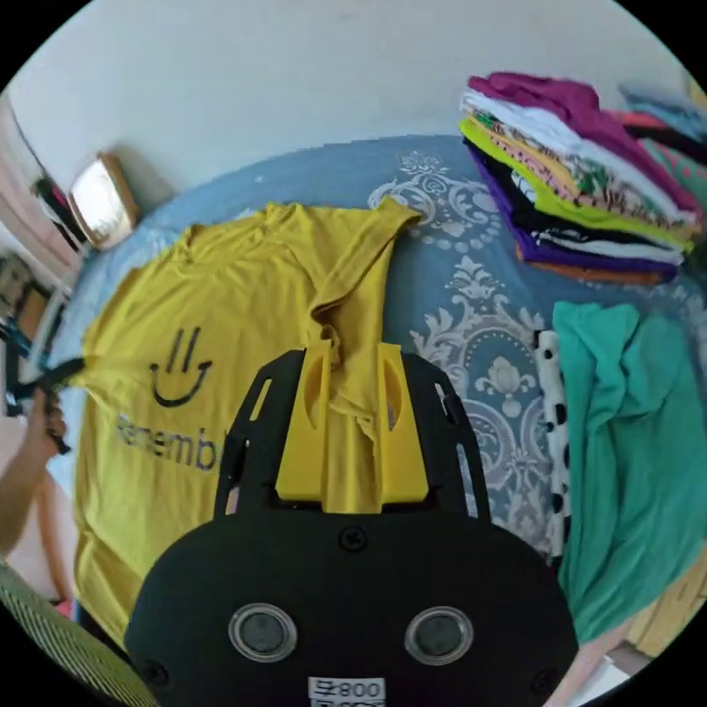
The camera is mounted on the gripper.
How far from the camera would you say the point at 410,181 is? approximately 435mm
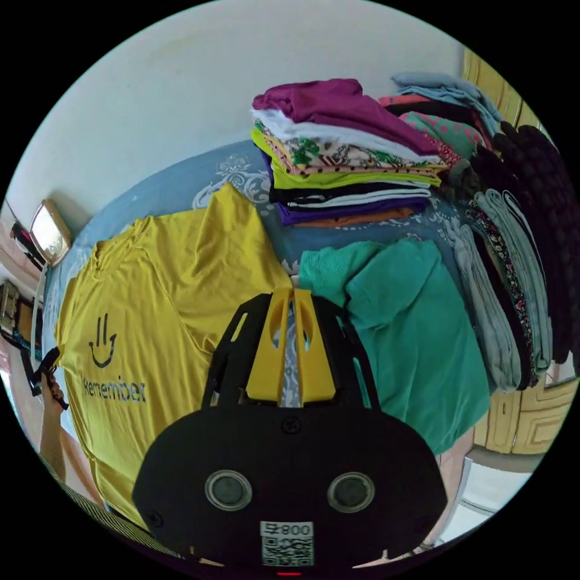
How far from the camera would you say the point at 369,238 is? approximately 335mm
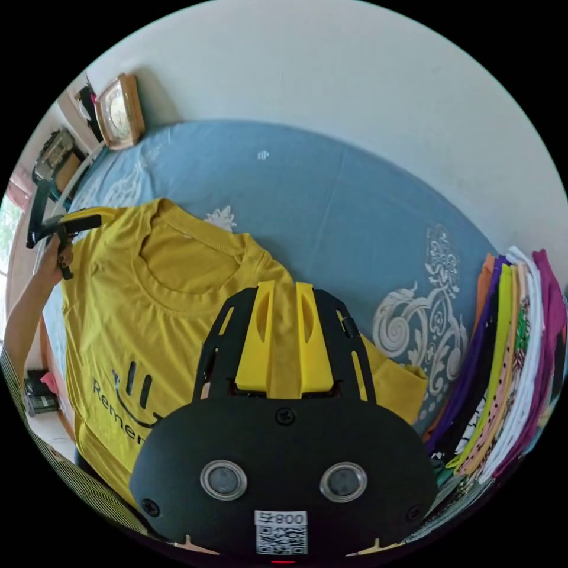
How far from the camera would you say the point at 417,351 is? approximately 218mm
